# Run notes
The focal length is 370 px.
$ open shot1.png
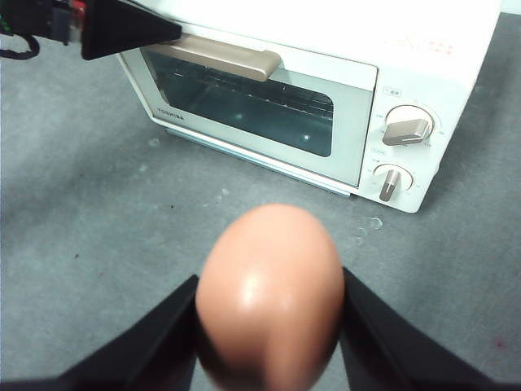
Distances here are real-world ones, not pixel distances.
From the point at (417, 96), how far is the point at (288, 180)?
~21.5 centimetres
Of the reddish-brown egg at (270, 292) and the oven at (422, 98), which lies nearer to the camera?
the reddish-brown egg
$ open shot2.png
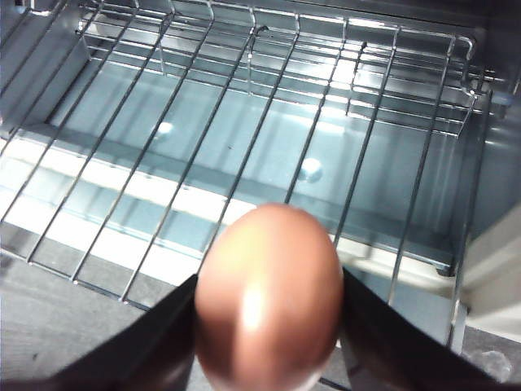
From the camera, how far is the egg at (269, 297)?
~8.8 centimetres
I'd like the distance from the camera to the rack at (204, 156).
~23.1 centimetres
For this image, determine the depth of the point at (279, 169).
~22.1 centimetres
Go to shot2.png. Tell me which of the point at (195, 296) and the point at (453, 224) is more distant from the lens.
the point at (453, 224)
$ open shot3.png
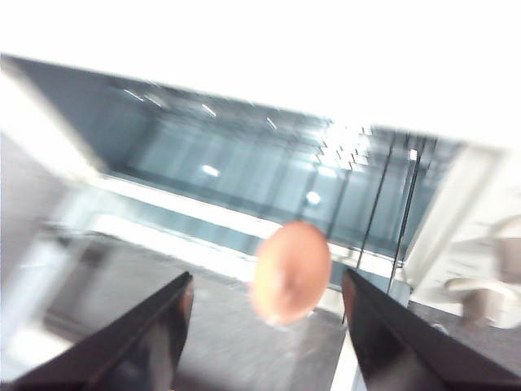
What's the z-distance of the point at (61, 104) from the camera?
~27.7 centimetres
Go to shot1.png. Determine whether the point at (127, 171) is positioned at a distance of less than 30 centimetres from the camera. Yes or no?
no
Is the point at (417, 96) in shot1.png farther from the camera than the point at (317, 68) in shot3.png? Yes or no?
yes
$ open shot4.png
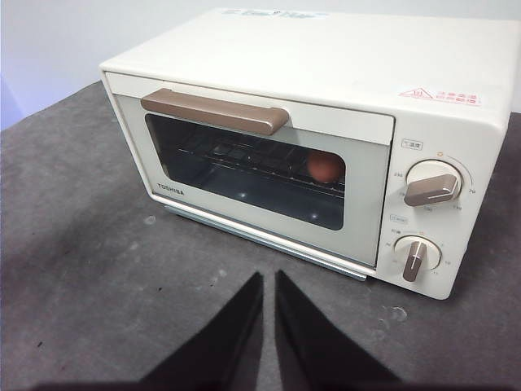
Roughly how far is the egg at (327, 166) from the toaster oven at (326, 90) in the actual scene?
~7.7 centimetres
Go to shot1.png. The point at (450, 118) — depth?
~27.1 centimetres
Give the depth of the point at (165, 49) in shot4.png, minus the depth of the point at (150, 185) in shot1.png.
-10.0 centimetres
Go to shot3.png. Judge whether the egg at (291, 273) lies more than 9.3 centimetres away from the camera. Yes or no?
yes
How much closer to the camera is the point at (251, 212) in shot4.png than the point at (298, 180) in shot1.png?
6.1 centimetres
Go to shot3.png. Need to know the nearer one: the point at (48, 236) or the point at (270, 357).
the point at (270, 357)
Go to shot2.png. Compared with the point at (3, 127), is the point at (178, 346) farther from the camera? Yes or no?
no
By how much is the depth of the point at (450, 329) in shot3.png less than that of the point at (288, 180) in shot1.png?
19.1 centimetres
